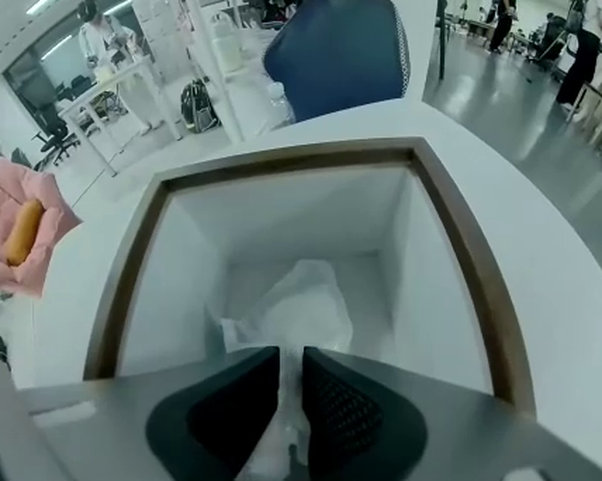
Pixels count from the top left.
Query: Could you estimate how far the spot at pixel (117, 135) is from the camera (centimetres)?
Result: Roughly 210.2 cm.
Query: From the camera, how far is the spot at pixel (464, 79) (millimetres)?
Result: Roughly 1277 mm.
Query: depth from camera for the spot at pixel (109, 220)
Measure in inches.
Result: Roughly 8.5 in.
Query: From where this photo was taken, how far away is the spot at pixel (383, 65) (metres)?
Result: Roughly 0.374 m.
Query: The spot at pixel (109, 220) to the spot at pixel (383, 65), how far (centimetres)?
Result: Roughly 57.7 cm.
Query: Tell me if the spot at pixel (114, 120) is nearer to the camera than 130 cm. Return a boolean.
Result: False
